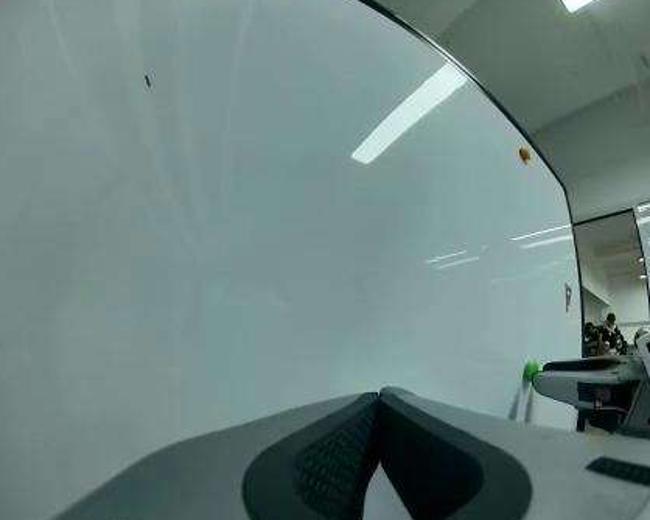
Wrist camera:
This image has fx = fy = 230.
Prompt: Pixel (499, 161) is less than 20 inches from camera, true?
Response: Yes.

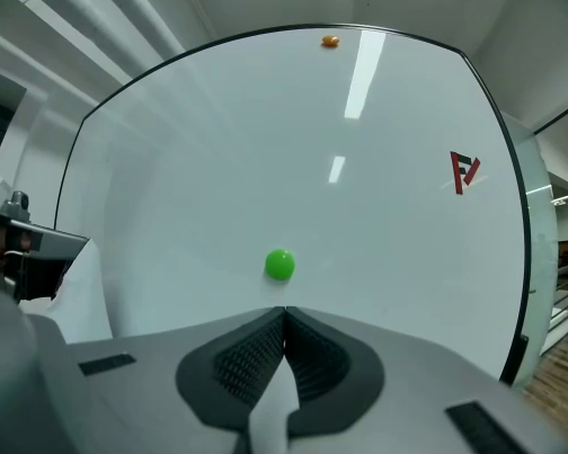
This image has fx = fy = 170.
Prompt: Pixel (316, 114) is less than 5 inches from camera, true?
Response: No.

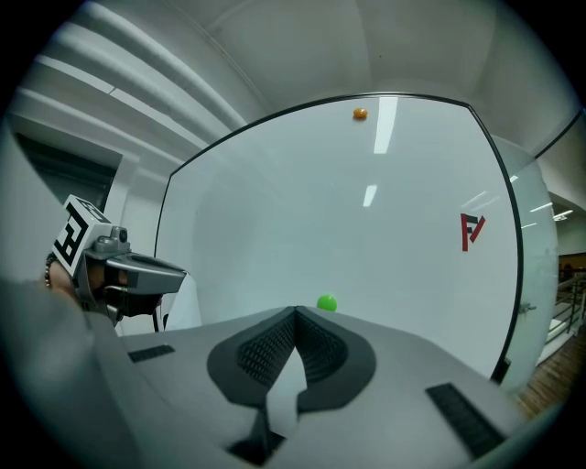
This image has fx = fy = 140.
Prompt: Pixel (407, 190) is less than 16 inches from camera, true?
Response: Yes.

